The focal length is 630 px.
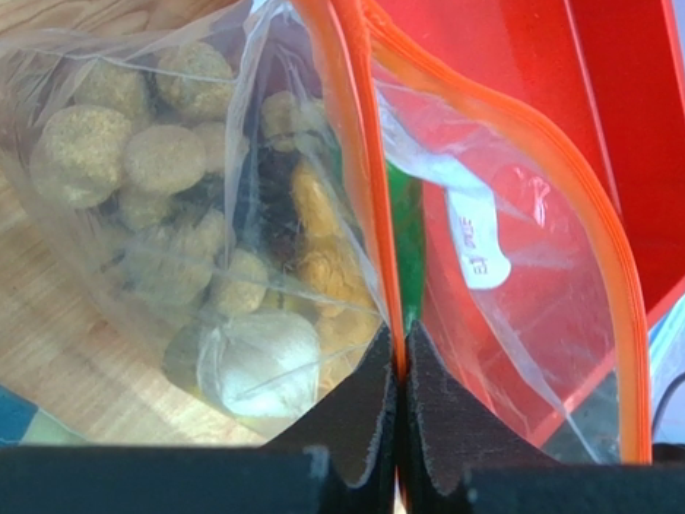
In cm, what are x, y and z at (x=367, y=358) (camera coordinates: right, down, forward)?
(0.5, 1.9, 11.7)

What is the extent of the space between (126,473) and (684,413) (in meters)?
0.714

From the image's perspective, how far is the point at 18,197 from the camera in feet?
0.924

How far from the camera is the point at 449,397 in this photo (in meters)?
0.096

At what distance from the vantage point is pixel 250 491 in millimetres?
33

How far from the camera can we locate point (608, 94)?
0.492 metres

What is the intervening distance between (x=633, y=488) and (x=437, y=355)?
3.45 inches

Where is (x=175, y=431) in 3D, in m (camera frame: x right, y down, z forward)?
(-0.086, 0.091, 0.340)

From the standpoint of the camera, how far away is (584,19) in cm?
47.7

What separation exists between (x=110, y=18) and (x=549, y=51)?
0.320 meters

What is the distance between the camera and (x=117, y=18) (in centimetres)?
31.3

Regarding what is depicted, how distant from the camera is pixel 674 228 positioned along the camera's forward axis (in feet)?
1.643

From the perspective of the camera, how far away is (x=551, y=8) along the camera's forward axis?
47.2 cm

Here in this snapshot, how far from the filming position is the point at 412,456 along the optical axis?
0.241ft

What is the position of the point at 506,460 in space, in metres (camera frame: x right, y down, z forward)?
(0.009, 0.011, 0.032)

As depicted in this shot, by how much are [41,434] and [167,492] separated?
241mm

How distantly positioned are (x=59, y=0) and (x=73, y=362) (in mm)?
167
